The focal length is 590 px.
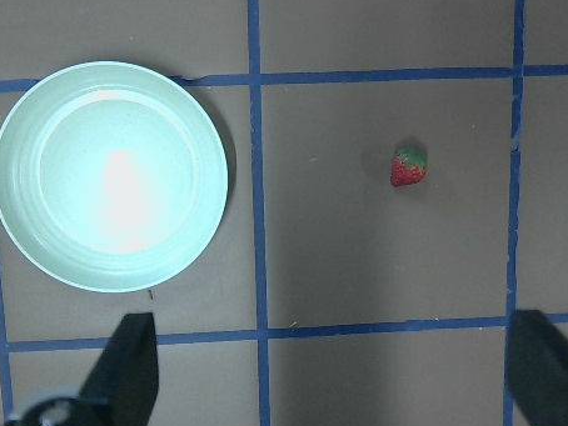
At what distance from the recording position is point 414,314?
0.559 metres

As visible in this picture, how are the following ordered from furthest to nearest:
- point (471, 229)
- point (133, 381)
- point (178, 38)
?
point (471, 229) > point (178, 38) > point (133, 381)

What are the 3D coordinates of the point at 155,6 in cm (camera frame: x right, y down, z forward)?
(-11.0, -17.7, 49.5)

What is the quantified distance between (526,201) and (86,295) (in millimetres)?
414

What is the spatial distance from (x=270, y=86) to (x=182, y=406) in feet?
1.019

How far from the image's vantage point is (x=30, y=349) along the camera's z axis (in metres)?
0.545

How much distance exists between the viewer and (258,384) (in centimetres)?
56.4

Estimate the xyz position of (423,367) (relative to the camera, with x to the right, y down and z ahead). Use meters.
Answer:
(0.134, 0.149, 0.570)

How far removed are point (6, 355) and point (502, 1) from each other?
55.0 centimetres

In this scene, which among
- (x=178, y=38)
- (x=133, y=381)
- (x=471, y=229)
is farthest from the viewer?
(x=471, y=229)

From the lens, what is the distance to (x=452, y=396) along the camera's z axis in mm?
577

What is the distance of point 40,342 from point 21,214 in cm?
12.5

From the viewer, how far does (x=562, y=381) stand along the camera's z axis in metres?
0.116

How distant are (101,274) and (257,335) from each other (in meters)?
0.152

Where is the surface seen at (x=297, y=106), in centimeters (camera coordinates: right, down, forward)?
(1.2, -9.5, 51.7)

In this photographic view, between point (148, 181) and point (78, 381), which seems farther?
point (78, 381)

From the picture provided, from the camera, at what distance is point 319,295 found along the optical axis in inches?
21.66

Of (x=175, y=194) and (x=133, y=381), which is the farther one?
(x=175, y=194)

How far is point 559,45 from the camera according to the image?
1.703 feet

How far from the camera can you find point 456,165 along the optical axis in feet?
1.752

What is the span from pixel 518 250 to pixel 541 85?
154mm

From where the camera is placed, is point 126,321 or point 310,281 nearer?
point 126,321

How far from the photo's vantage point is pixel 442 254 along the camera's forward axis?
0.549m
